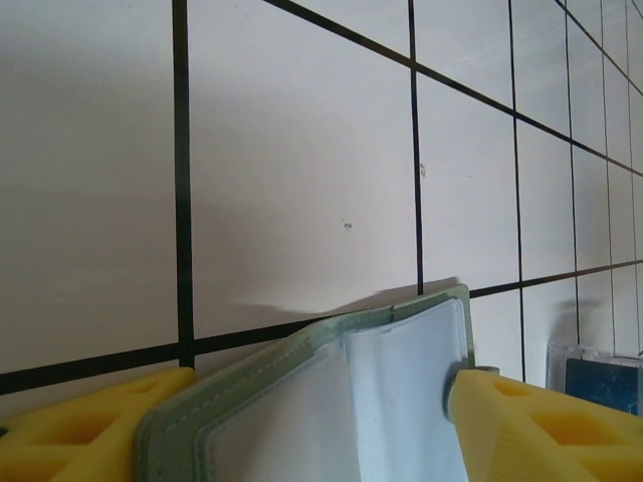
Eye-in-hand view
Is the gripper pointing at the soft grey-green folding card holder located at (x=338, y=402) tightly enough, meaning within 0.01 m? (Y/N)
N.

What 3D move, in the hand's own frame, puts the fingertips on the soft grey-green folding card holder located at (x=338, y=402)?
Right: 0.004 m, down: 0.020 m, forward: 0.014 m.

